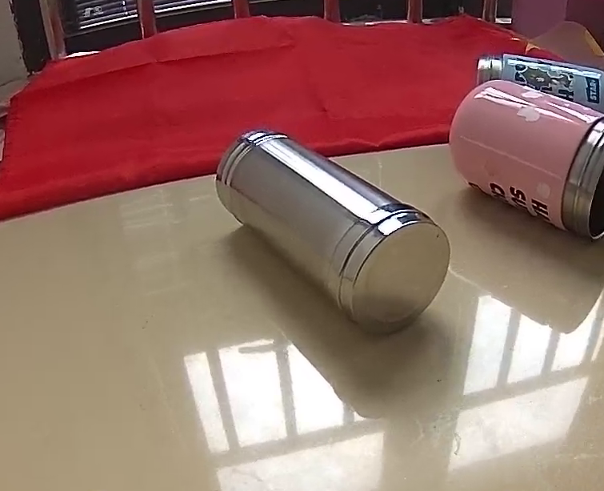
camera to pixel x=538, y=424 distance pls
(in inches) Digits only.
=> 9.7
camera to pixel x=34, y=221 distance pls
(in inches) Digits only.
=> 17.3
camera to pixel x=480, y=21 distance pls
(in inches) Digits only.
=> 32.9
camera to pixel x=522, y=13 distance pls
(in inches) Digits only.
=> 33.7
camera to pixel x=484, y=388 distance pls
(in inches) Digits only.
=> 10.5
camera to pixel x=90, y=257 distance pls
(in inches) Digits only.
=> 15.2
